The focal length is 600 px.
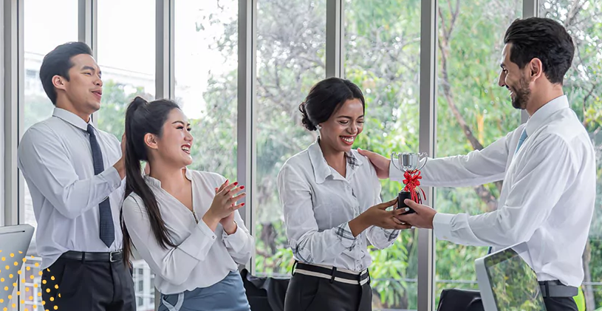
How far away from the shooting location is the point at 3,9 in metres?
4.34

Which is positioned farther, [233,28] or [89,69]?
[233,28]

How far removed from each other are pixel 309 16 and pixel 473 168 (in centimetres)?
159

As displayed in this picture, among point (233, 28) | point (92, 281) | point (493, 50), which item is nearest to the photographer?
point (92, 281)

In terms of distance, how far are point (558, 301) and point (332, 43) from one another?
6.99 ft

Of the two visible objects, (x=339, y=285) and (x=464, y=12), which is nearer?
(x=339, y=285)

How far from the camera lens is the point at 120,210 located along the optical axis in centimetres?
205

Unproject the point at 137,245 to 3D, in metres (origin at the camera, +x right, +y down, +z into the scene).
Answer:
(-0.54, 0.30, 2.00)

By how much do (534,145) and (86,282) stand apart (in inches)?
72.6

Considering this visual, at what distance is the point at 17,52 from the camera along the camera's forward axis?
4379 mm

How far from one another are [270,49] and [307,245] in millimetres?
1985

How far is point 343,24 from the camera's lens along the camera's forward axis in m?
3.69

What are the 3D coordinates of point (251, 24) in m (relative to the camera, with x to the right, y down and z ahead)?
(-0.32, -0.86, 3.92)

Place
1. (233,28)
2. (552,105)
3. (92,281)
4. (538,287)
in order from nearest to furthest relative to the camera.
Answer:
(538,287)
(552,105)
(92,281)
(233,28)

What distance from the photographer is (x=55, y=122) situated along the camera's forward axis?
269cm

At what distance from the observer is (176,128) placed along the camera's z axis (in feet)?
7.03

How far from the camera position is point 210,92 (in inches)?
159

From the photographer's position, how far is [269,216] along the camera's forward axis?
3.89 metres

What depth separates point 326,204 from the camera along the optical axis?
2330 millimetres

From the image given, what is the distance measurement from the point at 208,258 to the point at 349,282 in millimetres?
564

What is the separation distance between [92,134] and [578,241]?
210 centimetres

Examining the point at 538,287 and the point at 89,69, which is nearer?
the point at 538,287

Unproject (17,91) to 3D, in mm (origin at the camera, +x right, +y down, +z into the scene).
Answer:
(-2072, -464, 4395)
